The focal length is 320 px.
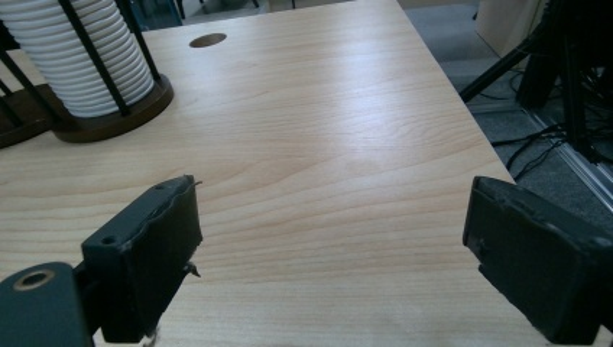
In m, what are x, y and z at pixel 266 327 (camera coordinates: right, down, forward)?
(-0.016, 0.063, 0.128)

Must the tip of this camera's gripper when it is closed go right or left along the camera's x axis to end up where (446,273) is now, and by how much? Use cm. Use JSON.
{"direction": "right", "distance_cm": 5.1}

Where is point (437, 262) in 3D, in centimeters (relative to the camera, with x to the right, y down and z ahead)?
(5.8, 3.9, 13.8)

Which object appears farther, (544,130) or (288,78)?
(544,130)

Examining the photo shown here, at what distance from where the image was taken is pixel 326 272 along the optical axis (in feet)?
0.467

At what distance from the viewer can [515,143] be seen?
113.6 cm

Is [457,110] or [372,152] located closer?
[372,152]

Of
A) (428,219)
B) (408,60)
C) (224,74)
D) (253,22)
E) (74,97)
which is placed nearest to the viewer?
(428,219)

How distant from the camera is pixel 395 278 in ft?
0.446

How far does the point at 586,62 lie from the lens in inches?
43.43

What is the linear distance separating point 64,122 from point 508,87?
1647 millimetres

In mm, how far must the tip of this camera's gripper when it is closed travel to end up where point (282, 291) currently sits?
56

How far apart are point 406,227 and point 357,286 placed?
0.040 meters

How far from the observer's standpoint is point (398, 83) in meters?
0.259

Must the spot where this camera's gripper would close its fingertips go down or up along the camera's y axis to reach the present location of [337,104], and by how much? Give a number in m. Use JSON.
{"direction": "up", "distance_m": 0.060}

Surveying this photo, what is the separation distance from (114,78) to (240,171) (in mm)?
143

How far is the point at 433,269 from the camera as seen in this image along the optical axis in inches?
5.35

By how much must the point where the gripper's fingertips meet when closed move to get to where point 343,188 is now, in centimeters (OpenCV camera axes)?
(1.3, 0.2, 6.6)

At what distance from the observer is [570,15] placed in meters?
1.017

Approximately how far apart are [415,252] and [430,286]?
0.67 inches

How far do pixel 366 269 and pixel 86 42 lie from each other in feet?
0.783

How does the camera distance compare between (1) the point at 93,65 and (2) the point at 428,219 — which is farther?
(1) the point at 93,65

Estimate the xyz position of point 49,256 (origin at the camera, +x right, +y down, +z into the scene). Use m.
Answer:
(-0.140, 0.046, 0.170)

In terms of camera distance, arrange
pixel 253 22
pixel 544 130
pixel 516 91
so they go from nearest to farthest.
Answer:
pixel 253 22 < pixel 544 130 < pixel 516 91

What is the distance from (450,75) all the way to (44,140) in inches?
66.96

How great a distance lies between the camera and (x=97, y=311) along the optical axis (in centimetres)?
6.2

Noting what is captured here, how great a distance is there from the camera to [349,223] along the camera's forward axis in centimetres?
16.1
